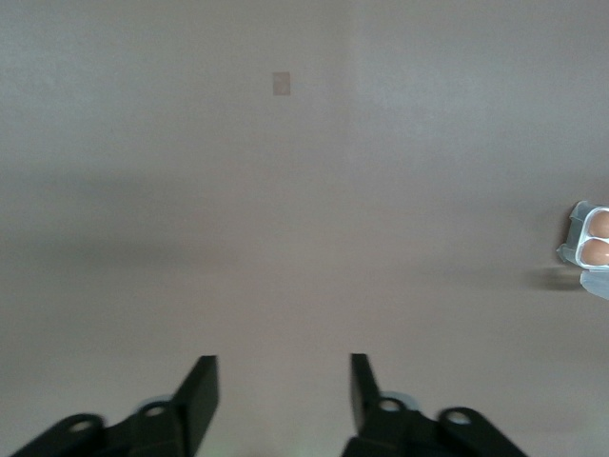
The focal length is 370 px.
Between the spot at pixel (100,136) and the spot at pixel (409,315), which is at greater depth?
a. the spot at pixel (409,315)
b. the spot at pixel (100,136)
a
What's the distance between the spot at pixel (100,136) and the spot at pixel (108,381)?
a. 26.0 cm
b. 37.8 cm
b
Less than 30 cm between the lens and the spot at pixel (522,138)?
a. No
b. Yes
a
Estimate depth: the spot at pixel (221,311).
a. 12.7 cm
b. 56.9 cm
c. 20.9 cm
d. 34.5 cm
b
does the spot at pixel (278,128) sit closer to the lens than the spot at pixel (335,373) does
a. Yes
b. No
a
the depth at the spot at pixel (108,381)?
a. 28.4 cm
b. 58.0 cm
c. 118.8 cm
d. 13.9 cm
b
